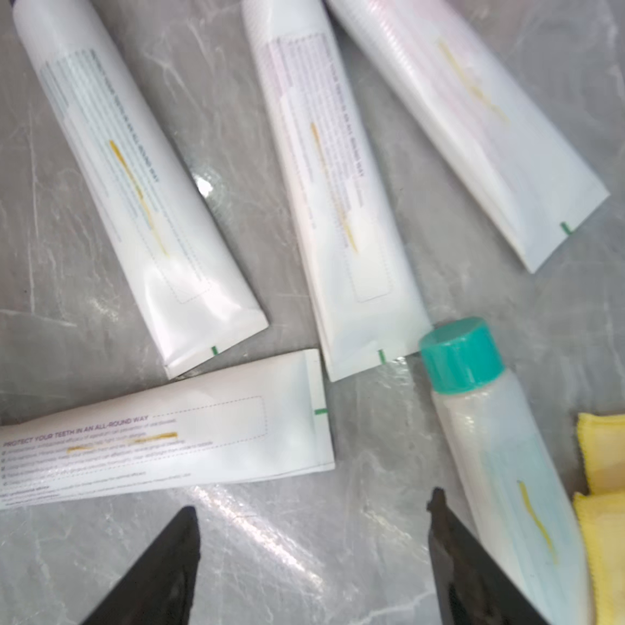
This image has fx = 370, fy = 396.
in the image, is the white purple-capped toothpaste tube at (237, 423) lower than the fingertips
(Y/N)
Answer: N.
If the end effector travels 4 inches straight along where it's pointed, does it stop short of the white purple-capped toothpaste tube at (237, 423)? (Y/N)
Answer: N
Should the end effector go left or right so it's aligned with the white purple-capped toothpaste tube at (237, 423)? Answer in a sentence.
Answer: For alignment with the white purple-capped toothpaste tube at (237, 423), the direction of travel is left.
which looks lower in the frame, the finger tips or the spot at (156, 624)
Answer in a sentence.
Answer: In the frame, the spot at (156, 624) appears lower than the finger tips.
